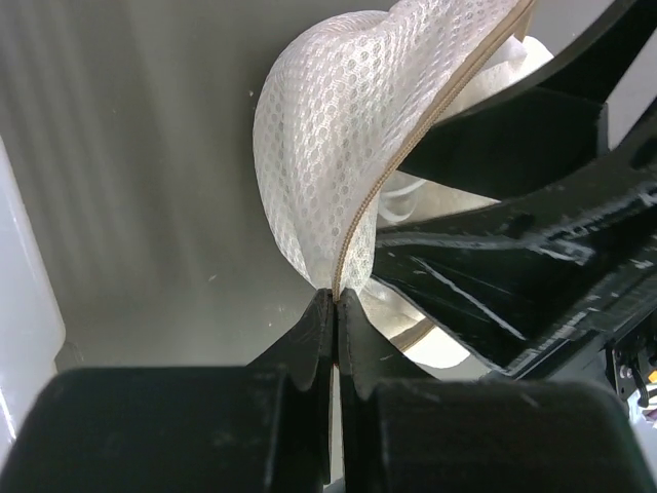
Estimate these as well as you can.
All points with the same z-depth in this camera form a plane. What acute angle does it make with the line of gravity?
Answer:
60 degrees
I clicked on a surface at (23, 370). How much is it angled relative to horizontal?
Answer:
1 degree
